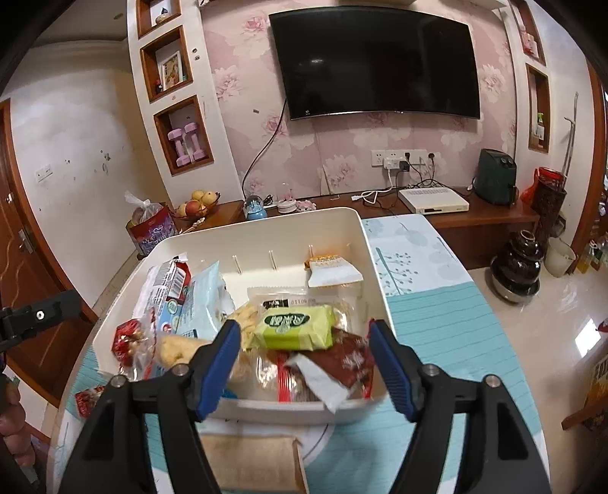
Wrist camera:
By my estimate, the surface at <377, 95> is 87.7 cm from the camera.
The surface at <438, 202> appears at a camera distance of 97.0 cm.
Relative to the camera, the surface at <331, 135> sits at a depth of 108.0 cm.
From where the picture was taken, the surface at <266, 271> is about 36.0 cm away.
